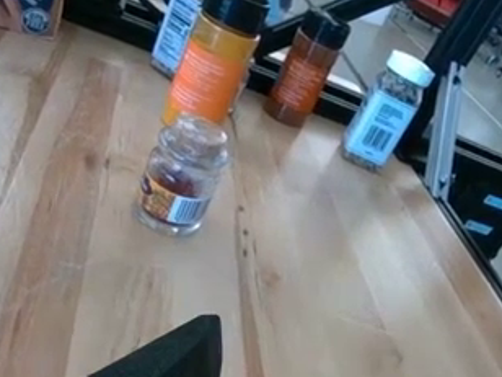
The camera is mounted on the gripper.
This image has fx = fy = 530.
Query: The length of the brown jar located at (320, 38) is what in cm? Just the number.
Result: 10.4
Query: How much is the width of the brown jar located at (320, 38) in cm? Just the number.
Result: 4.1
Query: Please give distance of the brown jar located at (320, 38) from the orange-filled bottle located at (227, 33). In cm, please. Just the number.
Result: 13.7
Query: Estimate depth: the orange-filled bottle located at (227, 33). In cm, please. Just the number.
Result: 36.6
